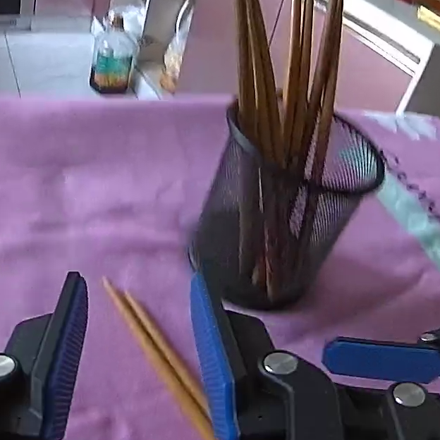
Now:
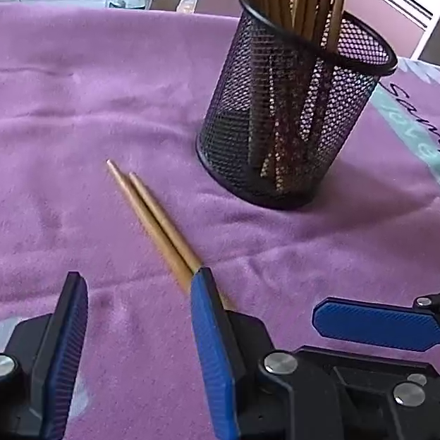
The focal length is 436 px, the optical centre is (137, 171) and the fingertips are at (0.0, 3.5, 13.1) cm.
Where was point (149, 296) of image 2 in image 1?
[149, 413]
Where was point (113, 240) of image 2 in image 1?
[112, 361]
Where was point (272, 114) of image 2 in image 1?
[261, 225]
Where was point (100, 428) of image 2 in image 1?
out of view
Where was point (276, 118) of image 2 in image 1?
[265, 228]
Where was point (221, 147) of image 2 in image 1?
[212, 252]
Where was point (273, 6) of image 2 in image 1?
[262, 121]
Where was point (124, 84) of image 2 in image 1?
[118, 189]
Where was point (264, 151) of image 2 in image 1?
[254, 260]
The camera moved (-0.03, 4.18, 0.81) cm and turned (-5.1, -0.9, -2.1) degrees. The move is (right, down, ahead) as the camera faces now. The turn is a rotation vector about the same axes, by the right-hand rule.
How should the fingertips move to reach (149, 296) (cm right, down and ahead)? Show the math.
In image 1: (149, 413)
Lens distortion: too large to triangulate
Depth by eye ~ 17.4 cm
Right of the camera = (x - centre x) * depth / focal length = (149 - 137) * 17.4 / 436 = 0.5 cm
Down from the camera = (y - centre y) * depth / focal length = (296 - 171) * 17.4 / 436 = 5.0 cm
Offset = (right, down, depth) - fingertips = (0.5, 5.0, 17.4) - (0.0, 3.5, 13.1) = (0.5, 1.5, 4.3) cm
Between the fingers? no
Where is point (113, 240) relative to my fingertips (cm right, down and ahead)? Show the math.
In image 1: (112, 361)
Lens distortion: too large to triangulate
Depth by eye ~ 19.2 cm
Right of the camera = (x - centre x) * depth / focal length = (113 - 137) * 19.2 / 436 = -1.1 cm
Down from the camera = (y - centre y) * depth / focal length = (240 - 171) * 19.2 / 436 = 3.0 cm
Offset = (right, down, depth) - fingertips = (-1.1, 3.0, 19.2) - (0.0, 3.5, 13.1) = (-1.1, -0.5, 6.1) cm
Between the fingers? no
